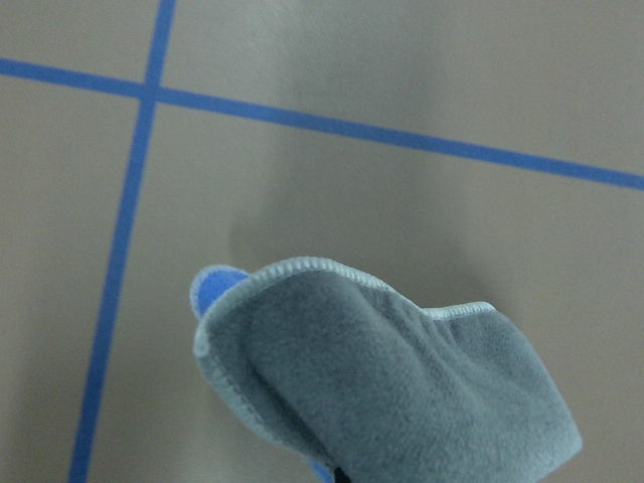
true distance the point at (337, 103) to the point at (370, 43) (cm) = 4.7
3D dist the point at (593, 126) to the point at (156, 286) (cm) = 30.7
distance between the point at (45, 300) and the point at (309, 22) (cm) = 23.6
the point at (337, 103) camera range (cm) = 30.1
